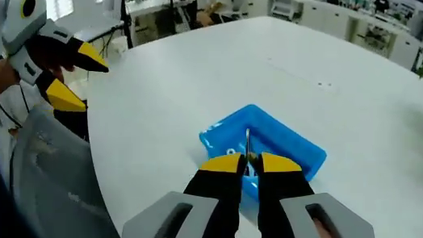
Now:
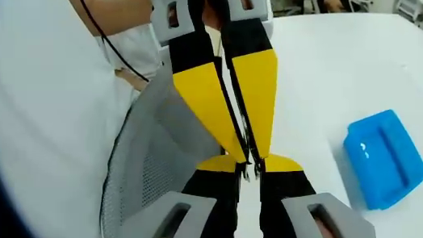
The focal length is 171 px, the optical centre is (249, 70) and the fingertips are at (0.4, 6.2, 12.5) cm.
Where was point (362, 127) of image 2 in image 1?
[224, 129]
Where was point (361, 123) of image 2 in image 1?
[217, 126]
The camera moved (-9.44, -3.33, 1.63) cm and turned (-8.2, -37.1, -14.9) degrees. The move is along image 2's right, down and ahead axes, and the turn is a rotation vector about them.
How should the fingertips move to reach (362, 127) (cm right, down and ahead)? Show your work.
In image 1: (224, 129)
Lens distortion: too large to triangulate
Estimated depth: about 25.8 cm
Right of the camera: about 21.4 cm
Down from the camera: about 10.8 cm
Offset = (right, down, depth) - fingertips = (21.4, 10.8, 25.8) - (0.4, 6.2, 12.5) = (21.0, 4.6, 13.3) cm
Would the fingertips close on that exact spot? no
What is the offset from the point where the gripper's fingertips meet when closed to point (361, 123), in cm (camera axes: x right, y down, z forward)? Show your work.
In image 1: (217, 126)
Lens distortion: too large to triangulate
Estimated depth: about 24.8 cm
Right of the camera: about 20.0 cm
Down from the camera: about 9.3 cm
Offset = (right, down, depth) - fingertips = (20.0, 9.3, 24.8) - (0.4, 6.2, 12.5) = (19.6, 3.1, 12.3) cm
Would the fingertips close on that exact spot? no
